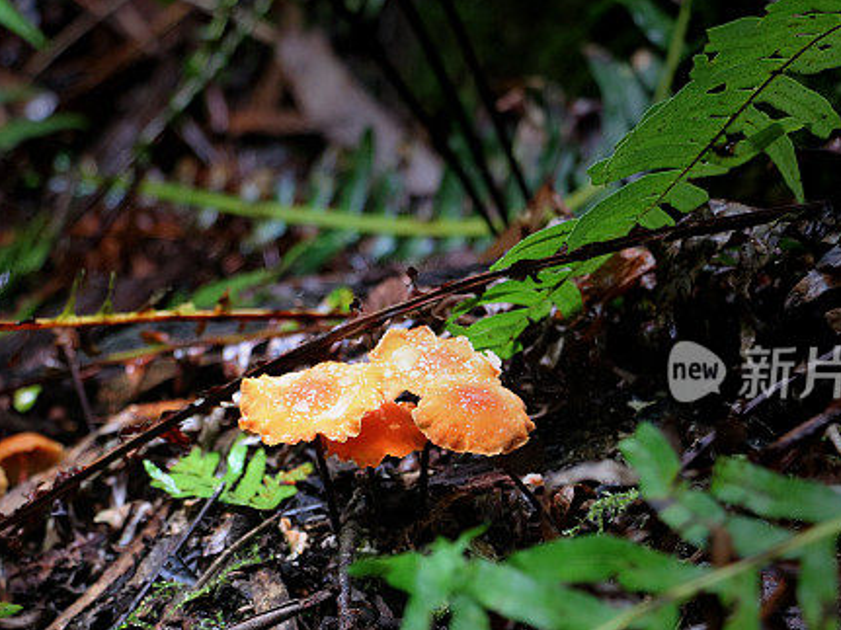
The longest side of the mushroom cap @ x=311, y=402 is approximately 3.1 centimeters.
